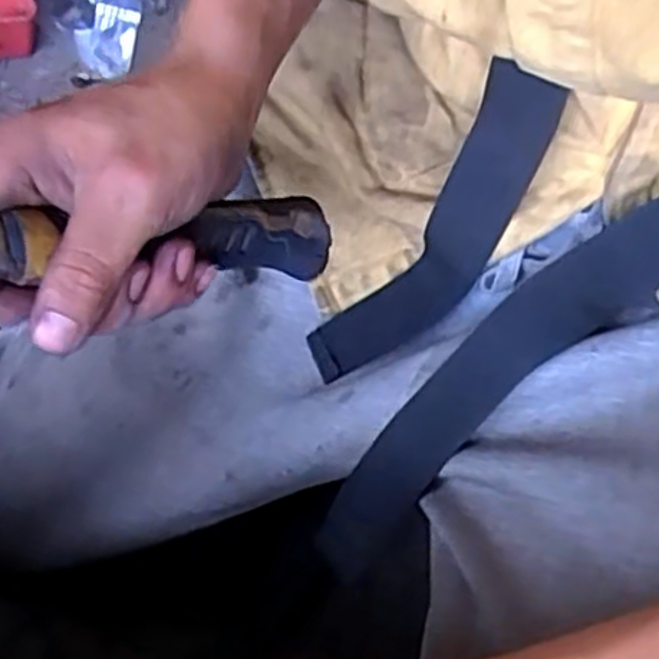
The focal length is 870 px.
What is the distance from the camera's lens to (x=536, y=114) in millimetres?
360

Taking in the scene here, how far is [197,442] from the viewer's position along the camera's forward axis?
1.542 feet

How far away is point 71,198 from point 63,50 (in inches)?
24.52

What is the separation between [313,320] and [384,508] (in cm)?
10.8

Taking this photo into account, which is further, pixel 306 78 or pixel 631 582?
pixel 306 78

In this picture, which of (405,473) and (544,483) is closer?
(544,483)

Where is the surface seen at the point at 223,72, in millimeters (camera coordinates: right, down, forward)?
(-39, -92, 315)

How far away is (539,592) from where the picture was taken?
0.328m

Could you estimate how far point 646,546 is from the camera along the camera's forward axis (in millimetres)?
310

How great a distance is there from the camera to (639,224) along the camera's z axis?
361 mm

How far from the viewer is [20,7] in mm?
777

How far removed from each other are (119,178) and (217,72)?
60 millimetres

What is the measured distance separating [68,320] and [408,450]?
0.176 metres

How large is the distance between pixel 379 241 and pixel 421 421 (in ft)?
0.360

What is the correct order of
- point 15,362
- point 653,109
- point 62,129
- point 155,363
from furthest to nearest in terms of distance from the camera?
point 15,362
point 155,363
point 653,109
point 62,129

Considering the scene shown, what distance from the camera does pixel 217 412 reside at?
47.4 cm

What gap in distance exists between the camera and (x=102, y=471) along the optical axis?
48.0 centimetres

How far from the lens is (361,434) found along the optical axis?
0.414m

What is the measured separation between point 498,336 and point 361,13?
18.1 cm

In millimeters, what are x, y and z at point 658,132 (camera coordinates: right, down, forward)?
(121, -73, 348)

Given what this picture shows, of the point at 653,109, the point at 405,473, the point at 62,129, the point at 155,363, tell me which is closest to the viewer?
the point at 62,129

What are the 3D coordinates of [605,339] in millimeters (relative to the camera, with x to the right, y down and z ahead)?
(107, 5, 361)

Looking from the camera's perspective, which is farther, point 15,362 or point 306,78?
point 15,362
